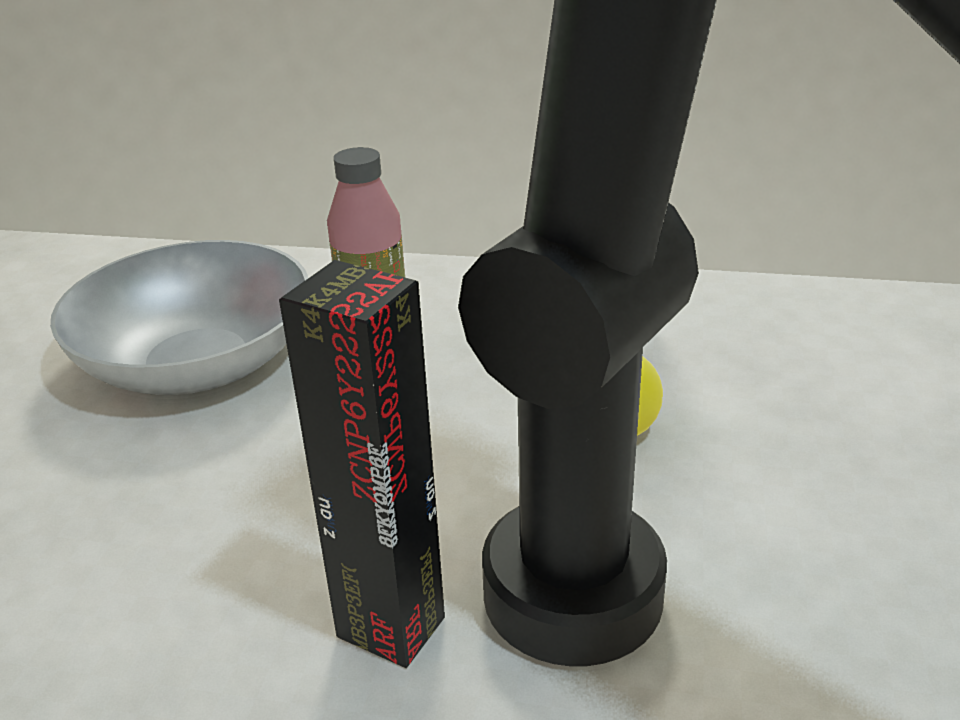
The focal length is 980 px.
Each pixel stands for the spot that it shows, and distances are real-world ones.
Straight-line distance, the point at (408, 514) to the point at (526, 126): eight feet.
Straight-line distance, the point at (751, 177) to the bowl @ (178, 316): six feet.
From the look of it, the point at (96, 66) is eleven feet from the camera.
The range from the camera to the point at (522, 113) is nine feet.
